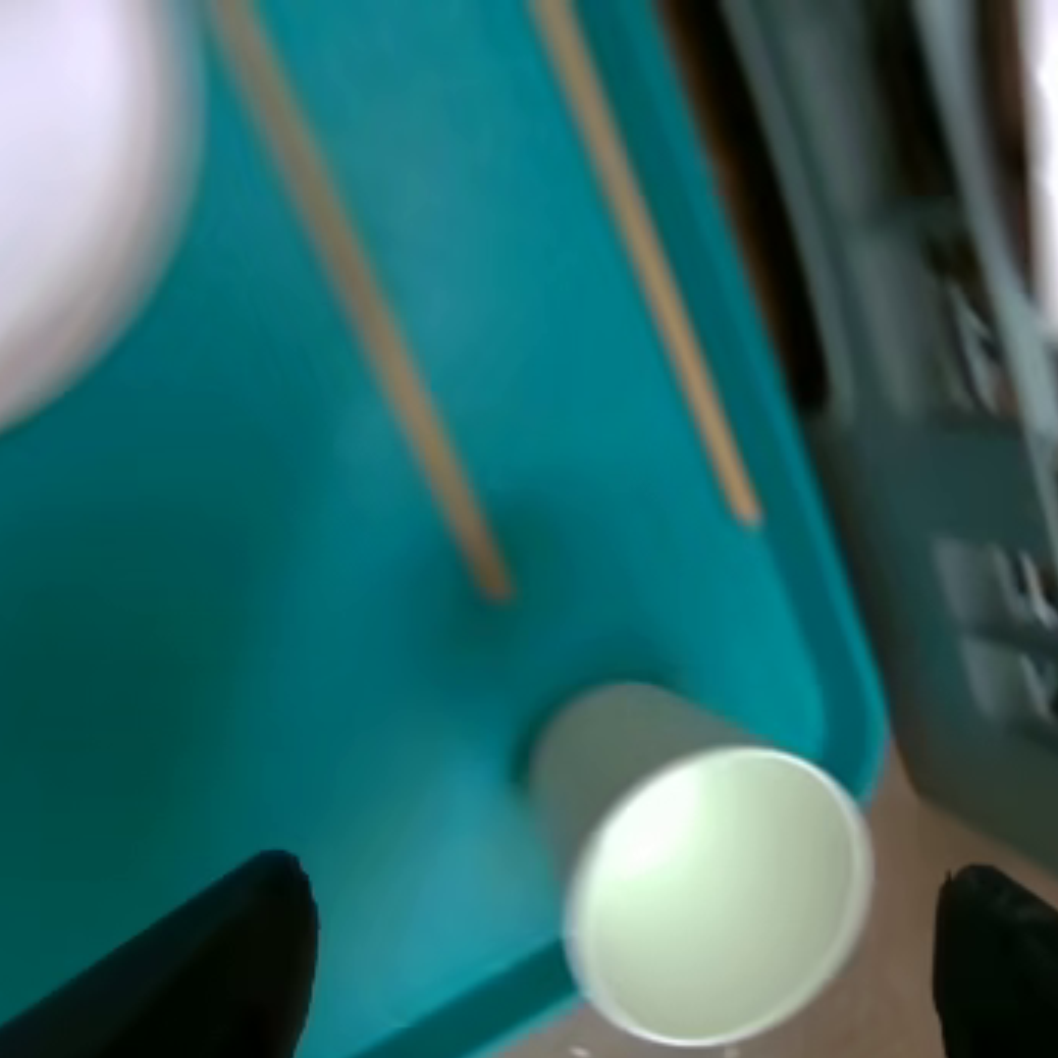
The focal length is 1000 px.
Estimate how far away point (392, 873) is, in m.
0.299
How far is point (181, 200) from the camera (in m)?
0.249
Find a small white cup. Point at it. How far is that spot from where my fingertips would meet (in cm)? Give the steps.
Where the fingertips would meet: pixel (622, 903), depth: about 9.5 cm
Small white cup: pixel (704, 830), depth: about 23.6 cm
Forward = object depth - fingertip depth = 23.6 - 9.5 = 14.1 cm
Right of the fingertips: about 1.8 cm
Down from the fingertips: about 3.3 cm
Straight-line distance = sqrt(forward^2 + right^2 + down^2) = sqrt(14.1^2 + 1.8^2 + 3.3^2) = 14.6 cm
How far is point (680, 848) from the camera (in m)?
0.235
